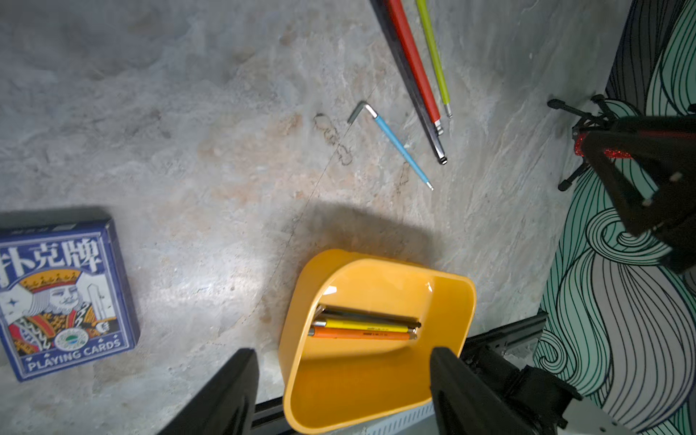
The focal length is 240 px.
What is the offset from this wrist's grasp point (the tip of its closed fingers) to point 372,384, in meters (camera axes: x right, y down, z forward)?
(0.035, 0.138, 0.206)

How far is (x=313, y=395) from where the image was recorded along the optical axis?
0.253 meters

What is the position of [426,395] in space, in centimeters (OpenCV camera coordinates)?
(10.7, 21.0, 31.3)

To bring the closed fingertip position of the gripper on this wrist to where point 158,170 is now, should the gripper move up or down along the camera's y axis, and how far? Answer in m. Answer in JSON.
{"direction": "up", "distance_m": 0.087}

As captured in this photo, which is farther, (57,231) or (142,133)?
(142,133)

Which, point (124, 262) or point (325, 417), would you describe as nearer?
point (124, 262)

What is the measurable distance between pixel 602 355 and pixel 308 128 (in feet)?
2.660

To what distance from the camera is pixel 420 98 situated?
0.281 metres

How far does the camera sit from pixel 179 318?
0.690ft

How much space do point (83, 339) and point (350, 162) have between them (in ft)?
0.809

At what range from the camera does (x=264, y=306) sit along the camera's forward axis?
24.6 cm

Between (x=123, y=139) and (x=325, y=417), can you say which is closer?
(x=123, y=139)

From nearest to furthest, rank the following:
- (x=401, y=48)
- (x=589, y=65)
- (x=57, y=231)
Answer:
(x=57, y=231), (x=401, y=48), (x=589, y=65)

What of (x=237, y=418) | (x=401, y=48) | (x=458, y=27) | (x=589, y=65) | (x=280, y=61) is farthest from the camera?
(x=589, y=65)

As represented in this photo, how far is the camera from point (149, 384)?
0.688 ft

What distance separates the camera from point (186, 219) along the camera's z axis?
0.198m

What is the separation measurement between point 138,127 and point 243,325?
0.587 feet

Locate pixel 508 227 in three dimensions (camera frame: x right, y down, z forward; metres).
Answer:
(0.304, 0.010, 0.447)

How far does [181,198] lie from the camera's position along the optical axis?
19.3cm

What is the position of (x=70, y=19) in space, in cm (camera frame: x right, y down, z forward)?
(-16.5, -11.5, 14.7)

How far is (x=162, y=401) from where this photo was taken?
21.8cm

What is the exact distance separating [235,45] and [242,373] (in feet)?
0.699

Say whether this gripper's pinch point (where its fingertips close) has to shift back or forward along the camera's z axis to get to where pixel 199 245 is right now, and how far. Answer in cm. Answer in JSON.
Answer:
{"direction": "forward", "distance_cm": 11.1}

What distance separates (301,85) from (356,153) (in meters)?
0.082

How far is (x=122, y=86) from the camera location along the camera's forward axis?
0.537 ft

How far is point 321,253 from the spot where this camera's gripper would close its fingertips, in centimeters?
16.0

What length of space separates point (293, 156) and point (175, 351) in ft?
0.636
